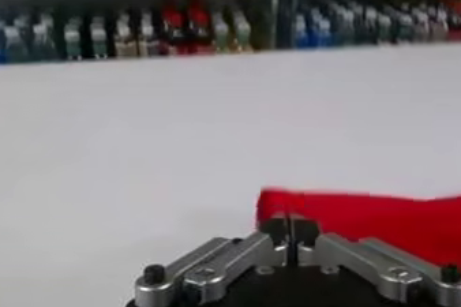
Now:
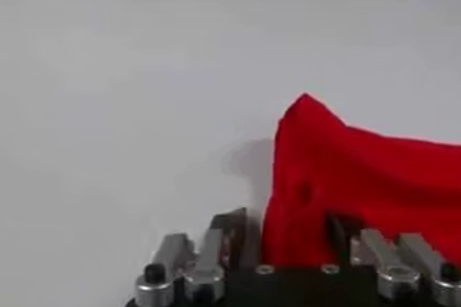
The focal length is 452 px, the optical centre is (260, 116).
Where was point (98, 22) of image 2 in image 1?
[7, 168]
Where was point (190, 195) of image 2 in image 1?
out of view
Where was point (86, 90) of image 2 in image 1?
[23, 275]
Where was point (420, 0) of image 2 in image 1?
[336, 63]
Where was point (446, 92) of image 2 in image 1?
[403, 164]
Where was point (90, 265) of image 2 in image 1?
out of view
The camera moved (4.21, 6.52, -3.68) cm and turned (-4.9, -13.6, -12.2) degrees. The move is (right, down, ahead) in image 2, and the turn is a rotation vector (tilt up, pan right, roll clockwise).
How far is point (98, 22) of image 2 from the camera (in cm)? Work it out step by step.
Match in image 1: (7, 168)
Lens distortion: small
Without the rotation = (7, 168) rotated by (4.9, 13.6, 12.2) degrees = (132, 88)
Disparity in y = 88 − 22 = 66 px
Pixels from centre = 88 − 116 = -28 px
Depth = (focal length × move down − pixels from centre × move ahead) ÷ disparity = (452 × 6.52 − (-28) × (-3.68)) ÷ 66 = (2947.04 − 103.04) ÷ 66 = 2844 ÷ 66 = 43.1 cm
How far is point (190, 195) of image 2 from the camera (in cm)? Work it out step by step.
Match in image 1: out of view, so can't triangulate
Depth by eye ≈ 26.5 cm
